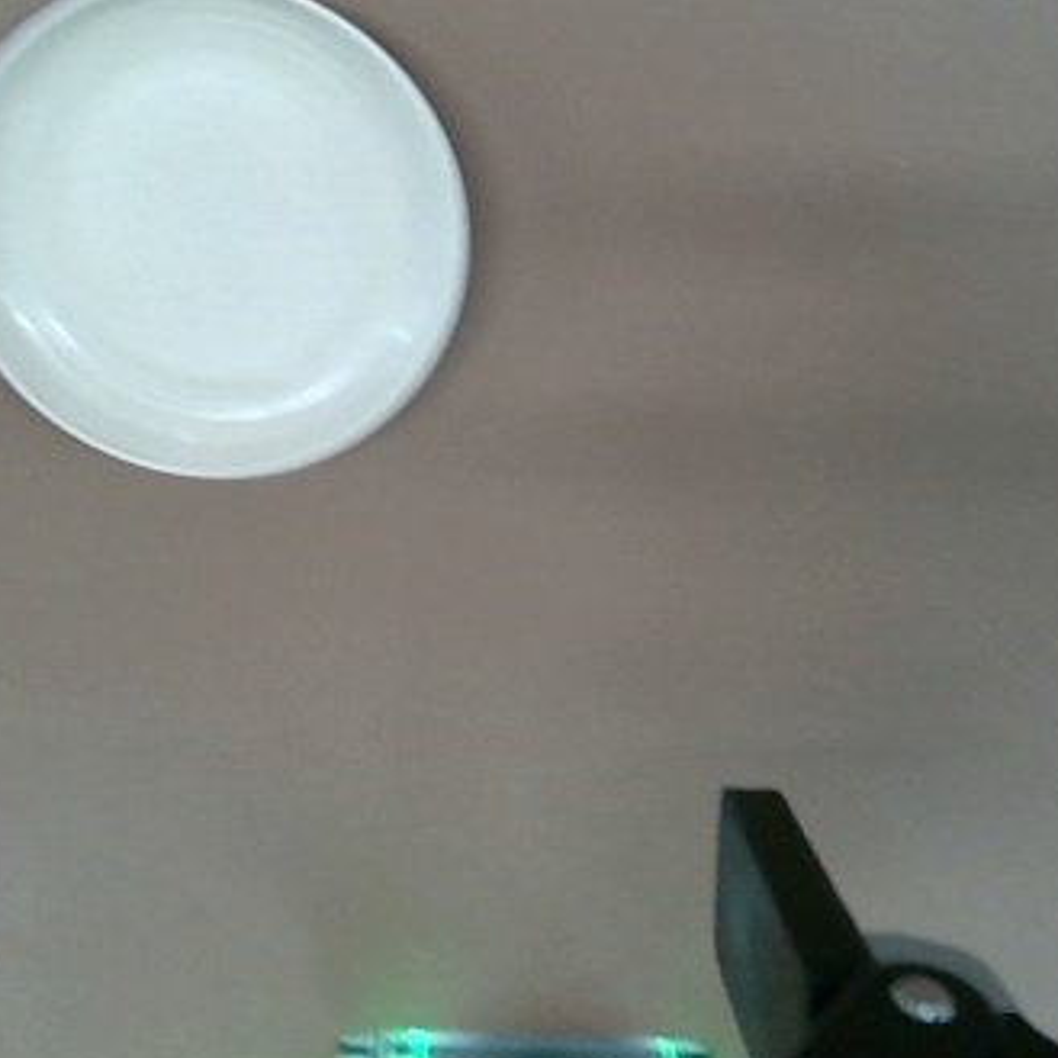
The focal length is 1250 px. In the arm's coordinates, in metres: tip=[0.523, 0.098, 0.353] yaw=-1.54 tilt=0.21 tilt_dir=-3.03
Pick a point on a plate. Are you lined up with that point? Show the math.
Plate: pixel (204, 197)
Spot straight below the gripper: (393, 230)
Gap right in the image ≈ -0.075 m
Gap up in the image ≈ 0.012 m
Image right, in the arm's axes = (cos(yaw), sin(yaw)) = (cos(-1.54), sin(-1.54)) = (0.031, -1.000)
Image up, in the arm's axes = (-sin(yaw), cos(yaw)) = (1.000, 0.031)
Move = gap right × image right + gap up × image up = -0.075 × (0.031, -1.000) + 0.012 × (1.000, 0.031) = (0.010, 0.075) m
Goal = tip + move = (0.523, 0.098) + (0.010, 0.075) = (0.533, 0.173) m
Distance to move = √(0.010² + 0.075²) = 0.076 m
Lined up (within 0.02 m)? 0.076 ≥ 0.02, so no
